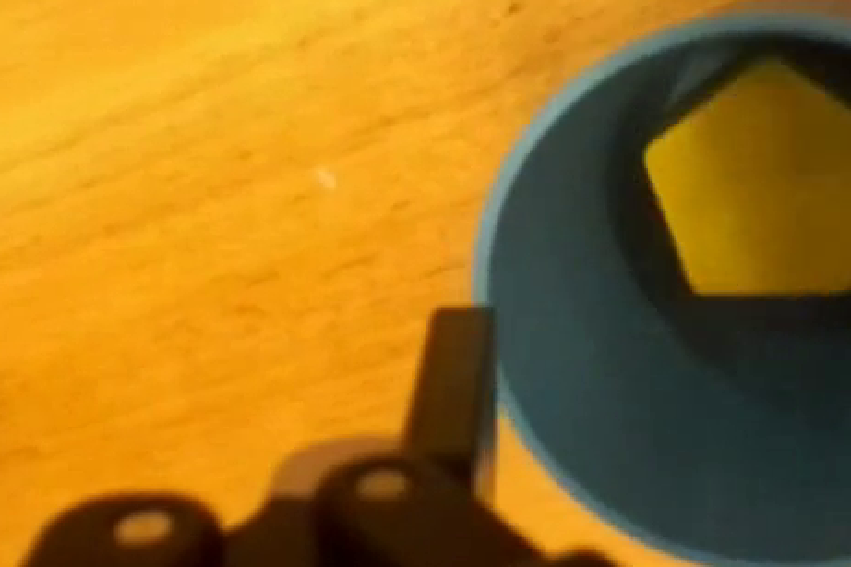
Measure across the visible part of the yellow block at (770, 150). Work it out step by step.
Actual size ≈ 4.1 cm
Edge pixels: (770, 60), (770, 294)
Size in pixels = 294 − 60 = 234 px
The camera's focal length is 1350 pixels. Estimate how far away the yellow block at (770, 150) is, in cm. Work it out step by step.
Distance = focal length × actual size ÷ size in pixels = 1350 × 4.1 ÷ 234 = 23.7 cm
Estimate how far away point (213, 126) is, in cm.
27.8
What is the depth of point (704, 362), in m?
0.232
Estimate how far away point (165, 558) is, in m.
0.104
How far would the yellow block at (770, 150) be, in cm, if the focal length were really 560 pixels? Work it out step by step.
Distance = focal length × actual size ÷ size in pixels = 560 × 4.1 ÷ 234 = 9.8 cm
